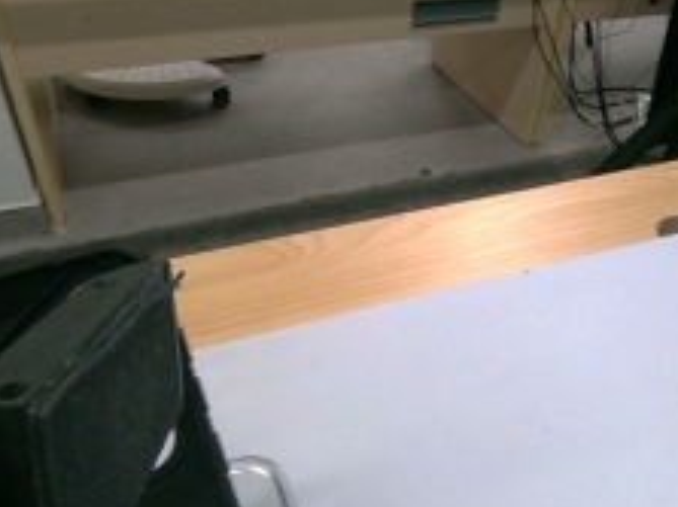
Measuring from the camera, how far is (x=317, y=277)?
0.388 meters

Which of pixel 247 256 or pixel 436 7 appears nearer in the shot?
pixel 247 256

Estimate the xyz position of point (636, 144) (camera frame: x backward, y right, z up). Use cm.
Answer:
(-145.3, 67.3, 24.7)

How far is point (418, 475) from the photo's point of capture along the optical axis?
265 millimetres

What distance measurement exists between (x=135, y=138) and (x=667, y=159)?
1315 millimetres

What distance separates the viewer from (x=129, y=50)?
4.190 feet

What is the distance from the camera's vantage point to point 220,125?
179.8cm

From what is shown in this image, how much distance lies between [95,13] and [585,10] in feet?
3.598

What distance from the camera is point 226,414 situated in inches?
11.33

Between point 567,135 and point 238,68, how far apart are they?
101.8 centimetres

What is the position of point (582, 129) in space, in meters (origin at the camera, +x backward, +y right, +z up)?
(-1.791, 0.674, 0.345)

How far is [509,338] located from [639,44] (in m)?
1.632

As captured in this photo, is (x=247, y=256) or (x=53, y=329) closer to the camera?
(x=53, y=329)

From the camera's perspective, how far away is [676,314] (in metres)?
0.340

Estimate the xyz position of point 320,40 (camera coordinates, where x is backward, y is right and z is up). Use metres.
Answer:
(-1.393, -0.037, 0.449)

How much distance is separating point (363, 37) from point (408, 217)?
107.6 centimetres

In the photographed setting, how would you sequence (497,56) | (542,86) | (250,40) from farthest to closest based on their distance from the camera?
1. (497,56)
2. (542,86)
3. (250,40)

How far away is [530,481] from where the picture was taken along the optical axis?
263 mm

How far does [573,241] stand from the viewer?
1.379 feet

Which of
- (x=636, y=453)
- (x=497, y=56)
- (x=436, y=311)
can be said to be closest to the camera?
(x=636, y=453)

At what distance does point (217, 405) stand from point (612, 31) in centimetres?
165.2

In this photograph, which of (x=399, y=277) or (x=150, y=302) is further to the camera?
(x=399, y=277)

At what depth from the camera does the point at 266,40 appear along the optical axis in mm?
1354
